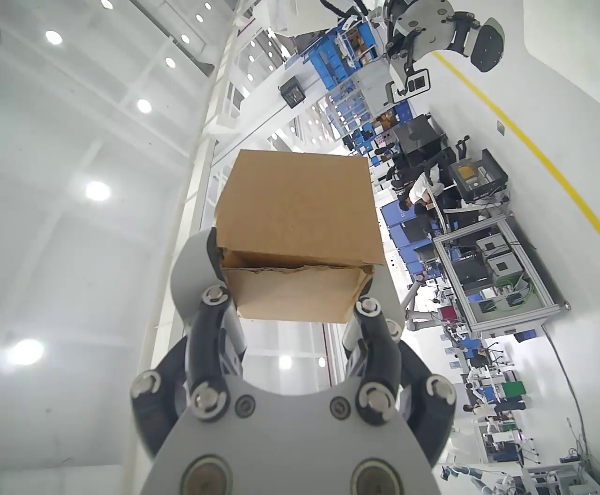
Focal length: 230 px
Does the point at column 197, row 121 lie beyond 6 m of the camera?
Yep.
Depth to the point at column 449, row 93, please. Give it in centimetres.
The depth is 278.2 cm.
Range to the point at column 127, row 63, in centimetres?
Depth: 795.9 cm.
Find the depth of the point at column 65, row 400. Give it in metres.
Maybe 5.063 m.
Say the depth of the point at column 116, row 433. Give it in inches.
That's 215.3 in.
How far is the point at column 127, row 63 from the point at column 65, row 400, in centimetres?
Roughly 1134.4 cm.
